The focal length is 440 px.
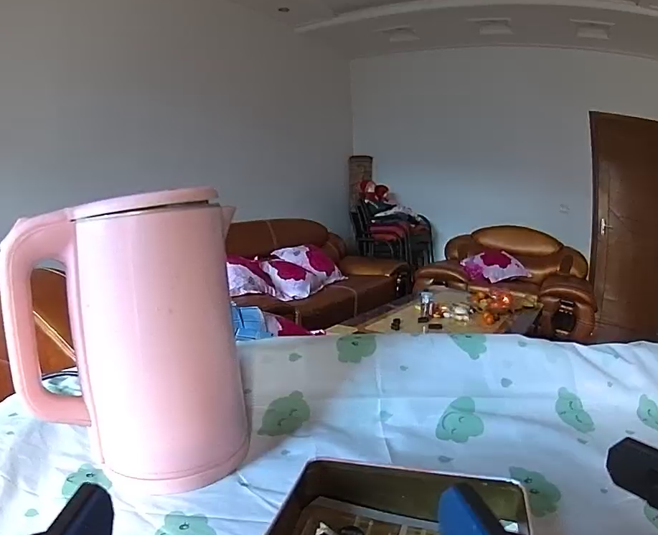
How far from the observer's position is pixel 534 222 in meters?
4.023

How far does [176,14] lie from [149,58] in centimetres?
50.9

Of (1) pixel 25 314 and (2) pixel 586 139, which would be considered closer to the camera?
(1) pixel 25 314

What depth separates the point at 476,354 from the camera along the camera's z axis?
469 mm

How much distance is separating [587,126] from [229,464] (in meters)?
4.574

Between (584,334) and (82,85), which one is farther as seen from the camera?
(584,334)

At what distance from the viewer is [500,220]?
164.98 inches

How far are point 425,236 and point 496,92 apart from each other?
1.749 metres

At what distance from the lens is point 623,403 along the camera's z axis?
422 millimetres

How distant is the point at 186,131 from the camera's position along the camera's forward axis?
2.949m

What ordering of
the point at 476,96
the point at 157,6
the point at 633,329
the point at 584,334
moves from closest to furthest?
the point at 157,6, the point at 584,334, the point at 633,329, the point at 476,96

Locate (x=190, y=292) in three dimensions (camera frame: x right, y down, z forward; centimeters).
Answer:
(-9.7, 1.6, 29.9)

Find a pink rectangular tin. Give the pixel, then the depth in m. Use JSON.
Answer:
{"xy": [430, 477], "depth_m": 0.255}

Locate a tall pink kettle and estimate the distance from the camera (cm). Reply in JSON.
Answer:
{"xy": [158, 344], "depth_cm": 28.8}

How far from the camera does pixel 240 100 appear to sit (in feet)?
11.152

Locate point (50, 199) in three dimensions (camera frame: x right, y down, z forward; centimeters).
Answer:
(-151.9, -46.0, 209.5)

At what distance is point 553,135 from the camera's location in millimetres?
3851

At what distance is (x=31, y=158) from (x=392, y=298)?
270.2 centimetres

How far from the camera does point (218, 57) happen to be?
3.169 meters
